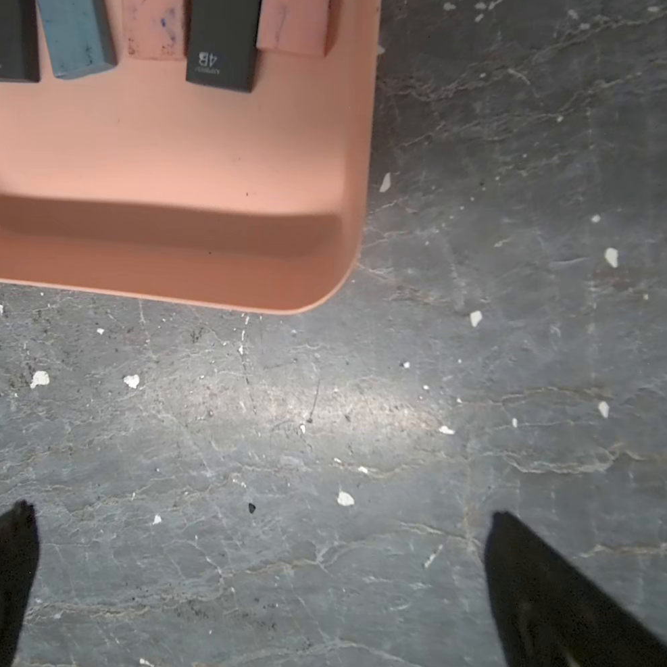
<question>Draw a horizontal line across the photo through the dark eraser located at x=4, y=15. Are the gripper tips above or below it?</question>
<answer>In the photo, the gripper tips are below the dark eraser located at x=4, y=15.</answer>
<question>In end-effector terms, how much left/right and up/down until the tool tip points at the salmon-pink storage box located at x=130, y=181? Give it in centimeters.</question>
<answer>Lining the jaws up with the salmon-pink storage box requires a translation of 6.2 cm left and 3.3 cm up.</answer>
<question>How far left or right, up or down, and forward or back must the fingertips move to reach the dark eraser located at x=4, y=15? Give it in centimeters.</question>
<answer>In the end effector's own frame, reaching the dark eraser located at x=4, y=15 takes a move of 10.9 cm left, 9.3 cm up and 14.6 cm forward.</answer>
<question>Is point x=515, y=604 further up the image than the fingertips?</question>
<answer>No.</answer>
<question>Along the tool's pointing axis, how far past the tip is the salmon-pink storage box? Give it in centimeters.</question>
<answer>The forward distance from the fingertips along the approach axis to the salmon-pink storage box is 13.2 cm.</answer>
